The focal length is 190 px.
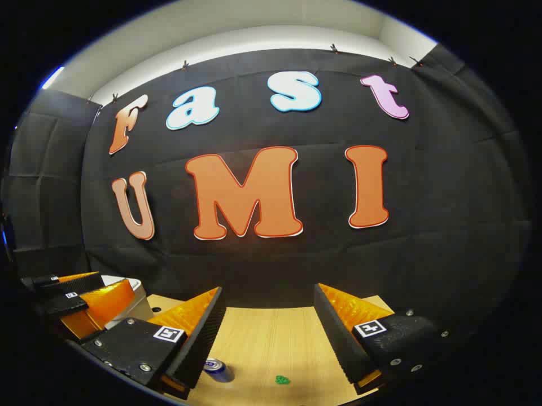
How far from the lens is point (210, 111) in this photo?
0.589 metres

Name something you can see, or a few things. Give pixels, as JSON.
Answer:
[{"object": "can", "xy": [219, 369]}]

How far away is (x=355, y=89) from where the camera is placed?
536 mm

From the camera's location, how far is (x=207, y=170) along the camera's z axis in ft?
1.857

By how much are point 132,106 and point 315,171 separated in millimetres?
964

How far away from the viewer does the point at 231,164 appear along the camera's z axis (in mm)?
563

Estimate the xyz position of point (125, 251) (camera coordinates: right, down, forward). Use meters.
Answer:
(-0.672, 0.249, 0.603)

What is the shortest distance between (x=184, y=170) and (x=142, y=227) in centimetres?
32.8

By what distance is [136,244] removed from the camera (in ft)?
1.976

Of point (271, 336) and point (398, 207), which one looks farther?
point (398, 207)

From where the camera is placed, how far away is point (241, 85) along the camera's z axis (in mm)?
572

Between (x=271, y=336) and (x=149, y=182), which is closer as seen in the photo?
(x=271, y=336)

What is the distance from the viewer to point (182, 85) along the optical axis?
0.594 metres

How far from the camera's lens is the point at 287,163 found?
54.8 cm

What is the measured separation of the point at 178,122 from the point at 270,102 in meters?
0.378

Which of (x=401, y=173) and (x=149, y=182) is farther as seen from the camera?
(x=149, y=182)

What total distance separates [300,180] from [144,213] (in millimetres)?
609

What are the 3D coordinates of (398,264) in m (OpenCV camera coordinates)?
(0.524, 0.276, 0.556)
